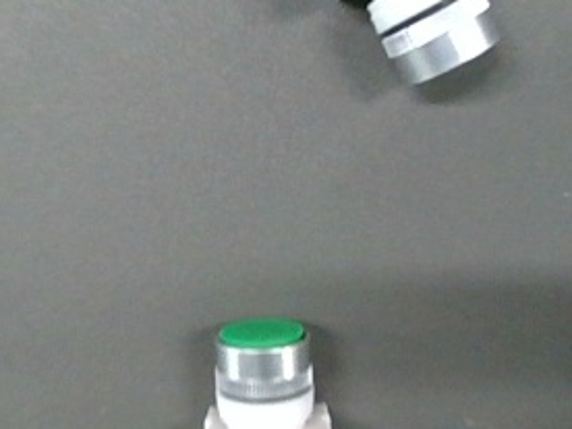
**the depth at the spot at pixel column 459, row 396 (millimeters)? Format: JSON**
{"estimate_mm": 238}

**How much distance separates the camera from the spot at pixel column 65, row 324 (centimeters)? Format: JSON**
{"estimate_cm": 23}

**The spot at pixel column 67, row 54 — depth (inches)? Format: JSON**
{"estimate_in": 9}

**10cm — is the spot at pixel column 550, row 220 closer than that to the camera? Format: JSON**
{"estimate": false}

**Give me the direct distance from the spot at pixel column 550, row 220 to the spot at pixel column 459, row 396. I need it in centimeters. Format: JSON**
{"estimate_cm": 6}

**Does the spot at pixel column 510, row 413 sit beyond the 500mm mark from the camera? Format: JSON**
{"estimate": false}

